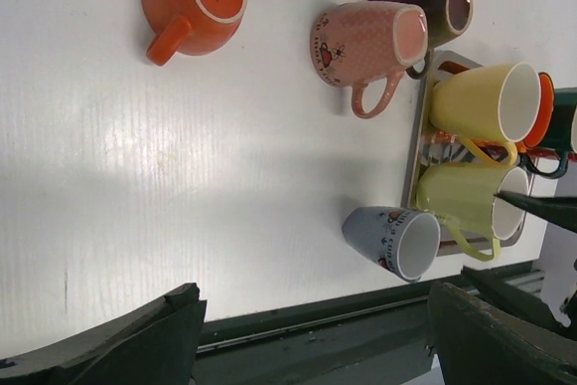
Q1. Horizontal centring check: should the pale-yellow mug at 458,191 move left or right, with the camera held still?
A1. left

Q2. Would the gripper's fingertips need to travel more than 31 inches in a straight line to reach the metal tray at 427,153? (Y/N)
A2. N

